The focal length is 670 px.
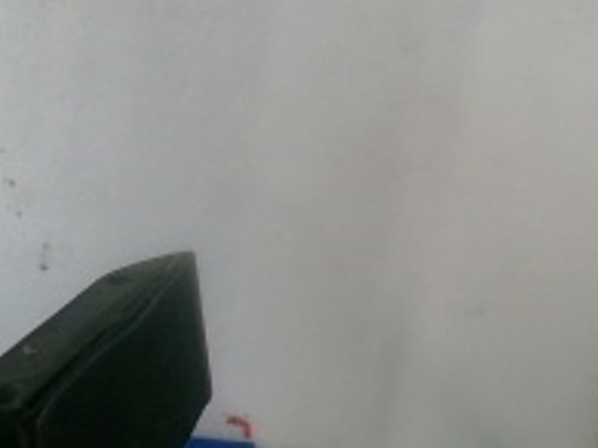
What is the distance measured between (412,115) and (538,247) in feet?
0.226

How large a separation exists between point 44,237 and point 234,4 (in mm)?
108

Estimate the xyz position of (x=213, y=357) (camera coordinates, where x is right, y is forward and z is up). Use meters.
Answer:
(-0.031, 0.264, -0.051)

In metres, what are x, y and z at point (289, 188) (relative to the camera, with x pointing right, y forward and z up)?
(-0.002, 0.248, 0.013)

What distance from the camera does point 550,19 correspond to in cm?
22.7

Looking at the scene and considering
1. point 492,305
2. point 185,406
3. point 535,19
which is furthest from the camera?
point 492,305

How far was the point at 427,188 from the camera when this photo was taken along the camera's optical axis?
9.55 inches

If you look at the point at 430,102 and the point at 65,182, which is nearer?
the point at 430,102

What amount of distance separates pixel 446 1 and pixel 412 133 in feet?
0.156

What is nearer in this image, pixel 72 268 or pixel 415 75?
pixel 415 75

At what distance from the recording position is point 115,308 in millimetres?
84

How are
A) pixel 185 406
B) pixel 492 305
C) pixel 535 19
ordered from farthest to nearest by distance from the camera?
pixel 492 305 → pixel 535 19 → pixel 185 406

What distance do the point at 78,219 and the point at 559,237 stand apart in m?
0.177

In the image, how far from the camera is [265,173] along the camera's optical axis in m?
0.248

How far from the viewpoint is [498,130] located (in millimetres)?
236

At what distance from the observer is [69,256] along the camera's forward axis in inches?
10.32

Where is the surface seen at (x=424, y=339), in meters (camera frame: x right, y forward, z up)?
(0.049, 0.253, -0.045)

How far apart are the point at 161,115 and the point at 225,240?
1.95 inches

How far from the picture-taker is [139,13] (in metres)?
0.243

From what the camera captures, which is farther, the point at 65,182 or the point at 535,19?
the point at 65,182

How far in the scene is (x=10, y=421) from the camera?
0.215 ft

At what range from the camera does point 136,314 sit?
8.3 cm

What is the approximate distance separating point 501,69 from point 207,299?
0.452 feet
